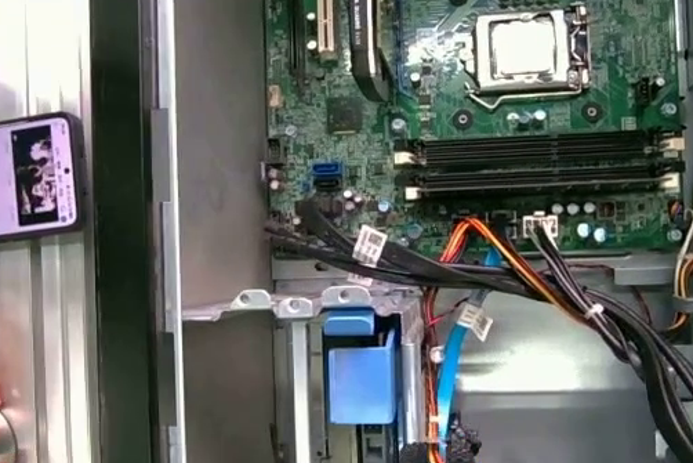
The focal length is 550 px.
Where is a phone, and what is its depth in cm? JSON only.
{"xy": [22, 162], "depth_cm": 35.9}
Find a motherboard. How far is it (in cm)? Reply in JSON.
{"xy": [470, 65], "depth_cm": 32.3}
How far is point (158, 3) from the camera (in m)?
0.18
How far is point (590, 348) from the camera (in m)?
0.33
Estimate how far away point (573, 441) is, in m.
0.33
